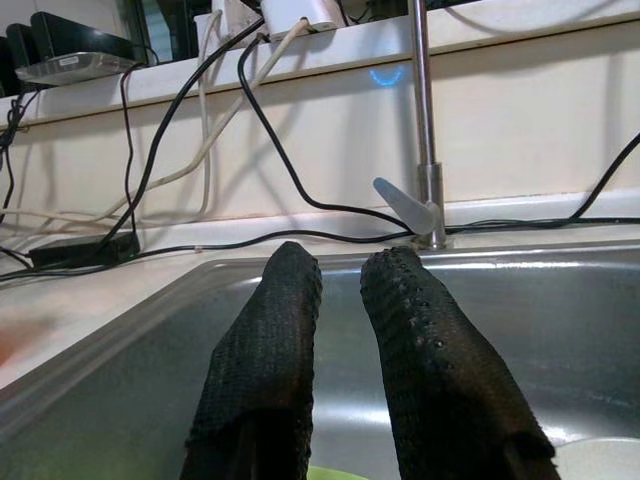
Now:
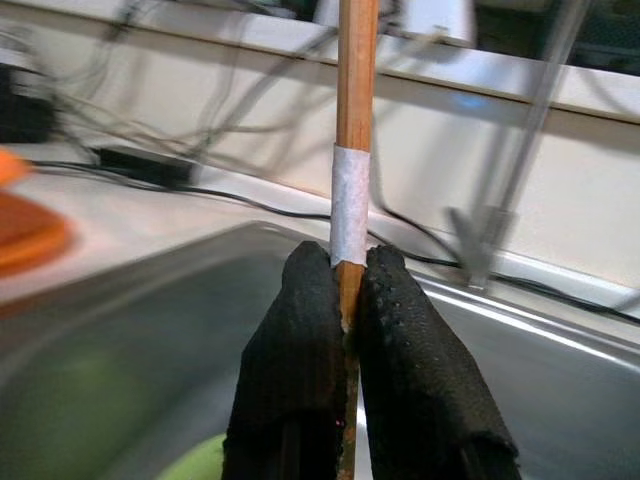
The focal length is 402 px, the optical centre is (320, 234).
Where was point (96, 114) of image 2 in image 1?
[19, 219]
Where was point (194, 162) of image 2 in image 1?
[132, 230]
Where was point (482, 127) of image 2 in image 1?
[381, 96]
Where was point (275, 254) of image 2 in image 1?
[228, 287]
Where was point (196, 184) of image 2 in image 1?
[141, 250]
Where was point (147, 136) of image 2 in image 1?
[79, 222]
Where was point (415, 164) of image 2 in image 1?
[336, 153]
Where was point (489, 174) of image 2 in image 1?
[406, 136]
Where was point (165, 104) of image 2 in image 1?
[85, 186]
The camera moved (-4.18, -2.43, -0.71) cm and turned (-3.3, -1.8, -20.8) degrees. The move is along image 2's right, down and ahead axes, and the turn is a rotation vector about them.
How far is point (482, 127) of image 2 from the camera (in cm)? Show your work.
Same point in image 1: (381, 96)
Lens distortion: small
With the camera's turn undone = (381, 96) rotated by (3.3, 1.8, 20.8) degrees = (446, 103)
Parallax in x = 446 − 482 = -36 px
Pixels from centre = 446 − 320 = 126 px
Depth = (focal length × move right − pixels from centre × move ahead) ÷ parallax = (402 × (-4.18) − 126 × (-0.71)) ÷ (-36) = (-1680.36 − (-89.46)) ÷ (-36) = -1590.9 ÷ (-36) = 44.2 cm
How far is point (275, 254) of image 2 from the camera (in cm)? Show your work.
Same point in image 1: (228, 287)
Lens distortion: small
With the camera's turn undone = (228, 287) rotated by (3.3, 1.8, 20.8) degrees = (233, 230)
Parallax in x = 233 − 275 = -42 px
Pixels from centre = 233 − 320 = -87 px
Depth = (focal length × move right − pixels from centre × move ahead) ÷ parallax = (402 × (-4.18) − (-87) × (-0.71)) ÷ (-42) = (-1680.36 − 61.77) ÷ (-42) = -1742.13 ÷ (-42) = 41.5 cm
